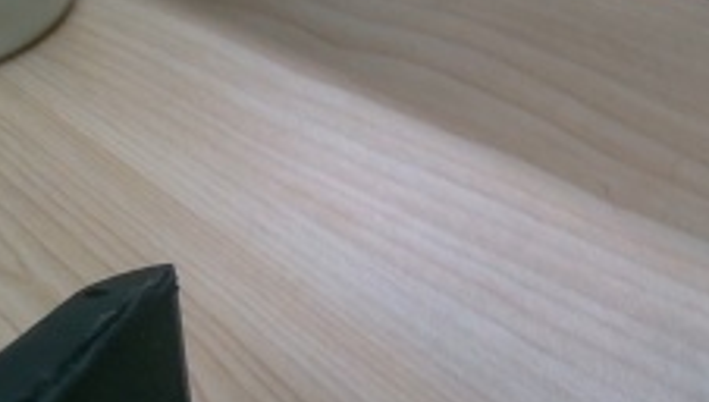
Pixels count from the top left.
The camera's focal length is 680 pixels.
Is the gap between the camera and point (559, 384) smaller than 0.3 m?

Yes

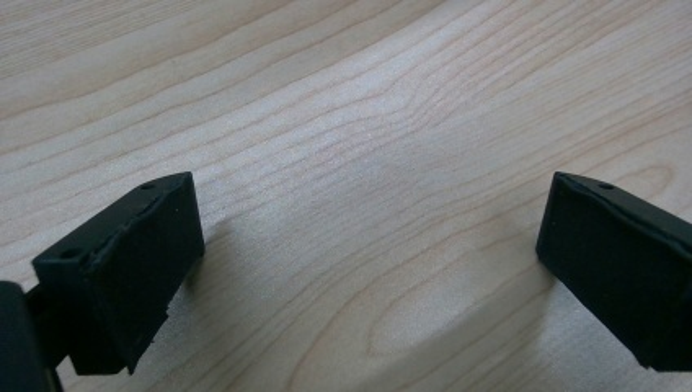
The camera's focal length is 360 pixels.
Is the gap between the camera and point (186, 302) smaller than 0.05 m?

No

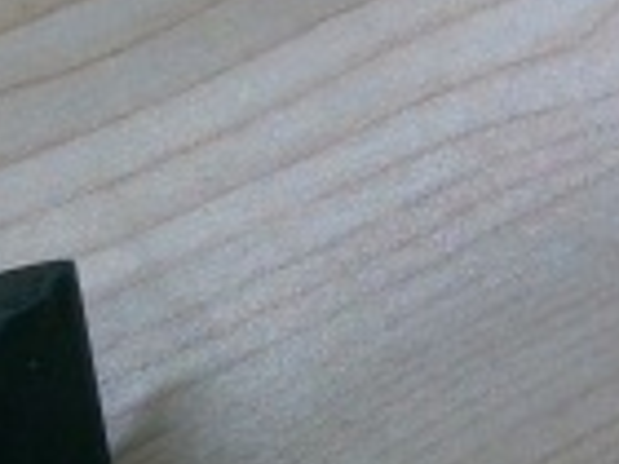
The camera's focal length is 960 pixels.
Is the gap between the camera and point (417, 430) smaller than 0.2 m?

Yes

